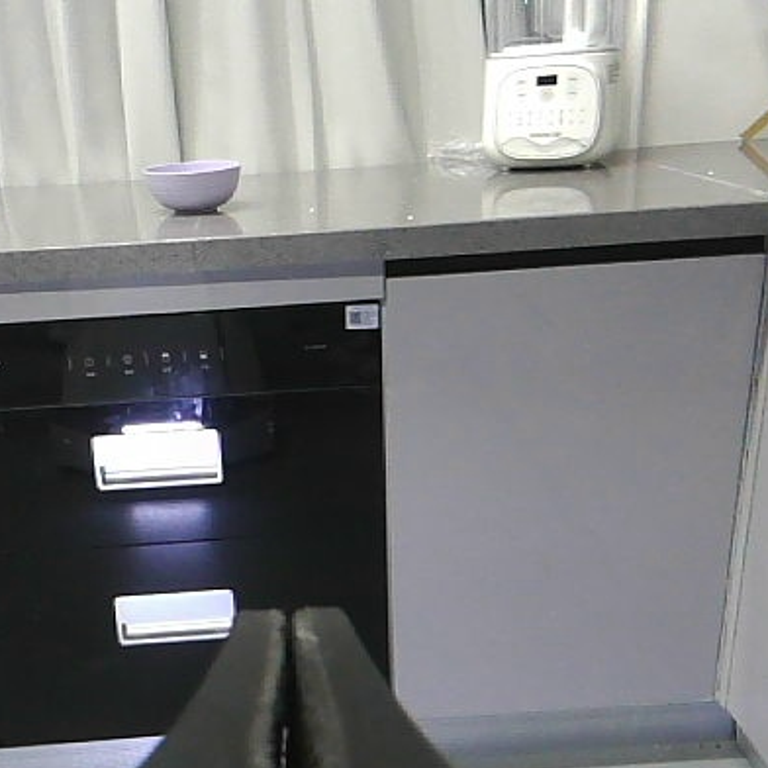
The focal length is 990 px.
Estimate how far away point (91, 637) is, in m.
1.367
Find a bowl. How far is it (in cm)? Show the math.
Position in the image: (198, 185)
Edges: (152, 191), (235, 182)
Apparent size = sqrt((235 - 152)^2 + (191 - 182)^2) = 83 px
Real size ≈ 11.0 cm
Distance from the camera = focal length * real size / apparent size = 990 * 11.0 / 83 = 131.2 cm
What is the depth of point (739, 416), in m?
1.253
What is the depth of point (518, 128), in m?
1.480
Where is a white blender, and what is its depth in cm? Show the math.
Position in the image: (555, 59)
Edges: (486, 84), (618, 84)
Apparent size = 618 - 486 = 132 px
Real size ≈ 18.7 cm
Distance from the camera = focal length * real size / apparent size = 990 * 18.7 / 132 = 140.2 cm
